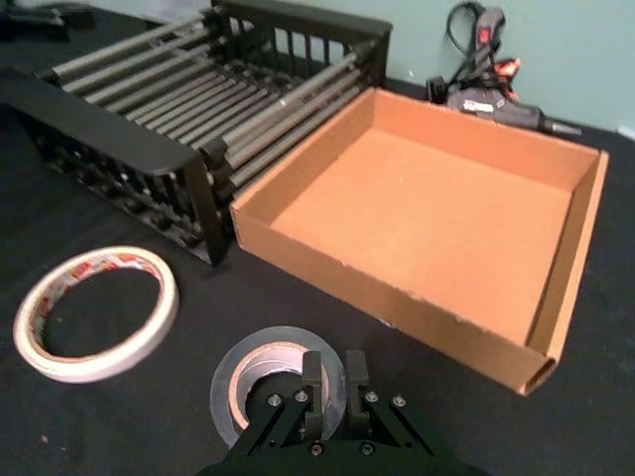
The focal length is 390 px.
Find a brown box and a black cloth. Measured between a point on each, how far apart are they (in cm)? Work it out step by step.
Brown box: at (444, 220), depth ≈ 29.9 cm
Black cloth: at (140, 421), depth ≈ 20.0 cm
Gap across the image ≈ 21.7 cm
Depth gap = 29.9 − 20.0 = 9.9 cm
Distance = √(gap across the image² + depth gap²) = √(21.7² + 9.9²) = 23.9 cm
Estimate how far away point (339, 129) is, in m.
0.335
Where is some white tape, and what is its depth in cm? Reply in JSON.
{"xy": [100, 366], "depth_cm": 21.0}
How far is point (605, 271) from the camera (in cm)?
26.4
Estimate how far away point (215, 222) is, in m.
0.250
